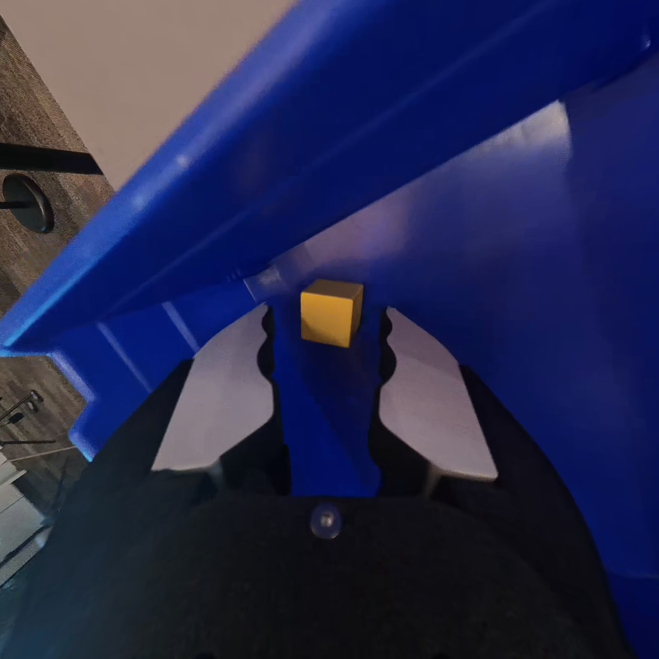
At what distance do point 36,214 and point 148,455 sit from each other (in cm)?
177.3

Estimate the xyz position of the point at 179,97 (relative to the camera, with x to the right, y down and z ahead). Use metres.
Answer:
(-0.073, -0.114, 0.135)

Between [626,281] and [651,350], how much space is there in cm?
3.4

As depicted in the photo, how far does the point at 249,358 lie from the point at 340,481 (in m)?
0.143

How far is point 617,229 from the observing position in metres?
0.104

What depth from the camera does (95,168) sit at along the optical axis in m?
0.740

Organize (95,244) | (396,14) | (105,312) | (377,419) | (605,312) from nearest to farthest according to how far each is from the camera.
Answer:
1. (396,14)
2. (95,244)
3. (377,419)
4. (105,312)
5. (605,312)

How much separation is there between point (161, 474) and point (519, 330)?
14.7cm

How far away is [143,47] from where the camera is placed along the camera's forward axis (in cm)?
13.1

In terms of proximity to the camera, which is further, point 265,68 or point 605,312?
point 605,312

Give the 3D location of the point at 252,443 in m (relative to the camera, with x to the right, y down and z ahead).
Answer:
(-0.019, 0.028, 0.067)

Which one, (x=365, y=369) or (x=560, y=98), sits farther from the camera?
(x=365, y=369)

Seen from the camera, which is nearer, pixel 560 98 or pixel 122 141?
pixel 560 98

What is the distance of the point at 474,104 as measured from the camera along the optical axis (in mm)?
65

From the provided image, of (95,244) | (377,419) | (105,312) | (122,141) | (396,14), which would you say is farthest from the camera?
(122,141)

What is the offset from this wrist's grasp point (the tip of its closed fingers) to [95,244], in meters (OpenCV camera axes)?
(-0.043, -0.006, -0.092)

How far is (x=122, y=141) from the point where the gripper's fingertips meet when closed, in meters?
0.149

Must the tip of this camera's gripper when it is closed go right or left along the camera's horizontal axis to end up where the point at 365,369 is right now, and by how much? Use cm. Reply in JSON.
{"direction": "right", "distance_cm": 2.2}

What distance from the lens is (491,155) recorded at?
0.108m

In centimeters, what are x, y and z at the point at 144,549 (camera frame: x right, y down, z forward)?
(-3.0, 3.6, 4.5)

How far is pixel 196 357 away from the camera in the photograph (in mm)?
91

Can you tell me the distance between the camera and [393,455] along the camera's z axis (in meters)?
0.070

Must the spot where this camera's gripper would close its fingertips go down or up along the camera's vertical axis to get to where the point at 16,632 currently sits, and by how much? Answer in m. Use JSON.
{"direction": "down", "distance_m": 0.053}

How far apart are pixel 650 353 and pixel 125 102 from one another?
0.276 metres

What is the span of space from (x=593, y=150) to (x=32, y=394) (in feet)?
9.962

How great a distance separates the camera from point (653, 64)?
3.35 inches

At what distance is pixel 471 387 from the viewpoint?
3.28 inches
